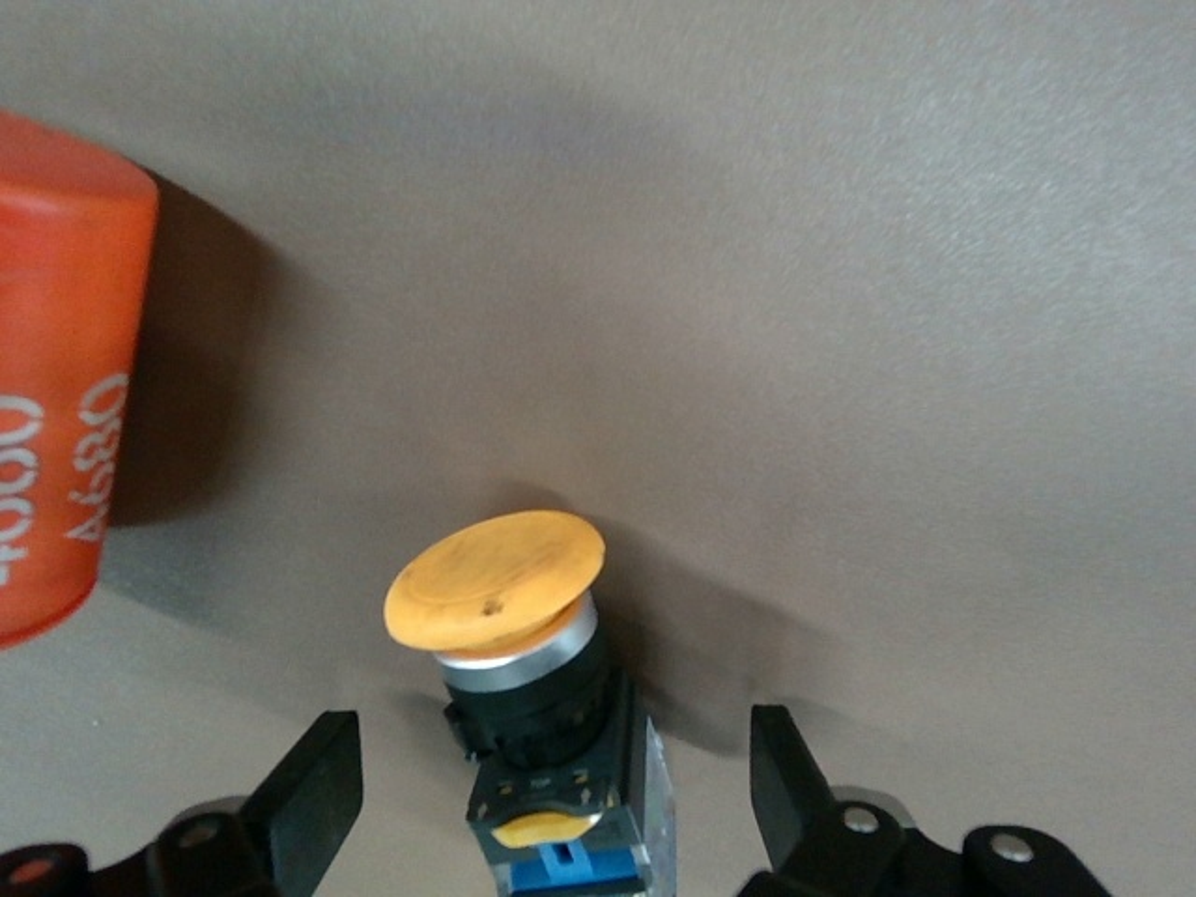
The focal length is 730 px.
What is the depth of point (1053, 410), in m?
0.123
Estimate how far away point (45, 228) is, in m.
0.096
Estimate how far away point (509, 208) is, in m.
0.119
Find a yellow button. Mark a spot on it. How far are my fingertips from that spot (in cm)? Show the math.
Where the fingertips would meet: at (558, 730), depth: about 16.4 cm
Yellow button: at (496, 580), depth: about 12.1 cm
Forward = object depth - fingertip depth = 12.1 - 16.4 = -4.3 cm
Right of the fingertips: about -0.8 cm
Down from the fingertips: about -4.2 cm
Straight-line distance = sqrt(forward^2 + right^2 + down^2) = sqrt((-4.3)^2 + (-0.8)^2 + (-4.2)^2) = 6.1 cm
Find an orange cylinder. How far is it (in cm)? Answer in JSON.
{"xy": [77, 204], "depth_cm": 9.8}
